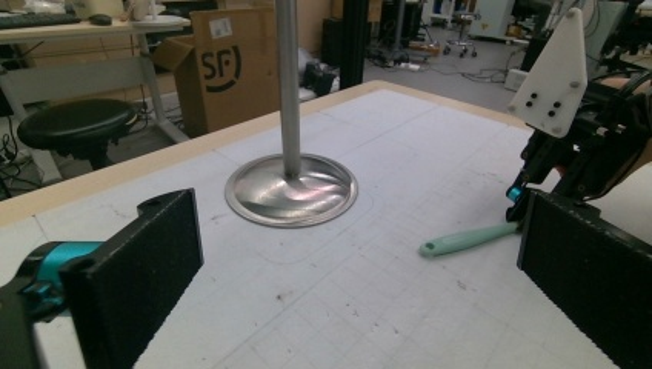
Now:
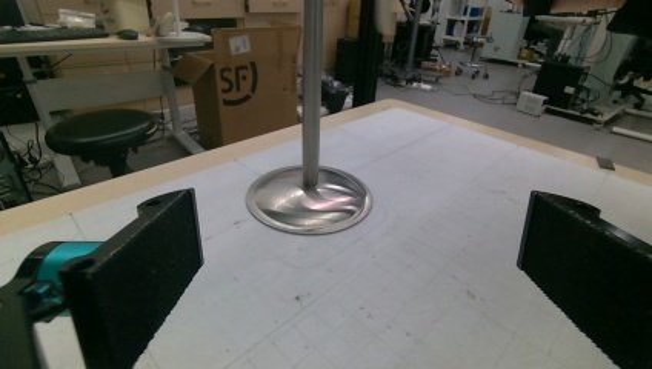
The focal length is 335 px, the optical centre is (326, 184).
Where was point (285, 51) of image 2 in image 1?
[268, 33]
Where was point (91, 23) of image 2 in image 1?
[60, 8]
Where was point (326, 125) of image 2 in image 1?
[310, 110]
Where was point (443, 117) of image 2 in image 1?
[431, 98]
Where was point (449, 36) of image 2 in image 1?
[437, 14]
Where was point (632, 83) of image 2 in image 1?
[619, 58]
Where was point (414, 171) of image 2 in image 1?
[401, 155]
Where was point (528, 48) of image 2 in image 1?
[515, 24]
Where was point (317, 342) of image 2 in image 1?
[300, 344]
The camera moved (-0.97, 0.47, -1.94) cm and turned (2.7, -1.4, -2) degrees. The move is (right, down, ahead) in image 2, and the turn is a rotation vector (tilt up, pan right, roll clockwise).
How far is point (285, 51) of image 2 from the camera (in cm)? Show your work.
In image 1: (268, 33)
Lens distortion: small
With the camera's turn undone = (268, 33) rotated by (-2.7, 1.4, 2) degrees = (282, 50)
Parallax in x = 282 − 285 = -3 px, too small to triangulate
Estimated depth ≈ 180.7 cm
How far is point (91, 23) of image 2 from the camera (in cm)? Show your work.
In image 1: (60, 8)
Lens distortion: small
With the camera's turn undone = (60, 8) rotated by (-2.7, 1.4, 2) degrees = (85, 22)
Parallax in x = 85 − 91 = -6 px, too small to triangulate
Estimated depth ≈ 149.5 cm
